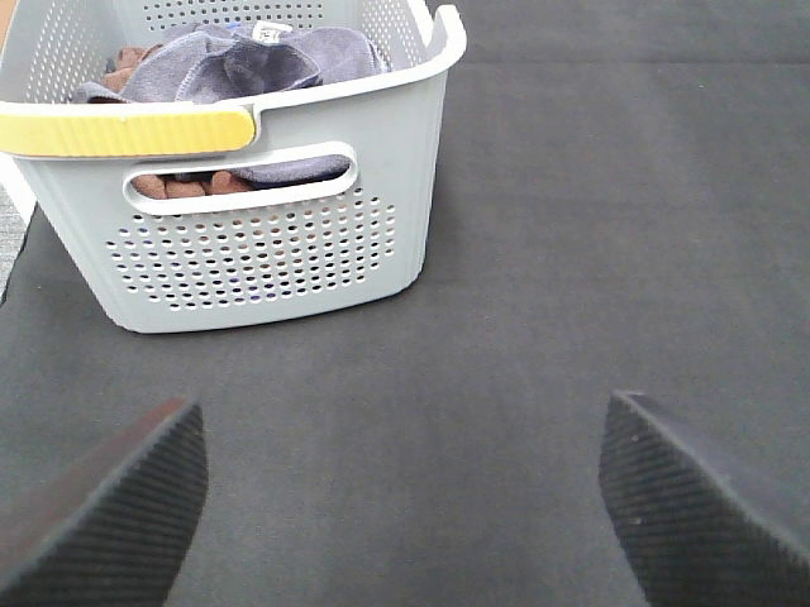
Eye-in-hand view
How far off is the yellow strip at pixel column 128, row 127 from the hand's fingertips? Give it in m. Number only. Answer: 0.233
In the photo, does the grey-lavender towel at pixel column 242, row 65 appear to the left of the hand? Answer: Yes.
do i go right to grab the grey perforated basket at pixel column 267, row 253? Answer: No.
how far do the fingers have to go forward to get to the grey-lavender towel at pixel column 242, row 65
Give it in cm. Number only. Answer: 40.9
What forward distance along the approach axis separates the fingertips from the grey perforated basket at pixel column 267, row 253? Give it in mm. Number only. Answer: 262
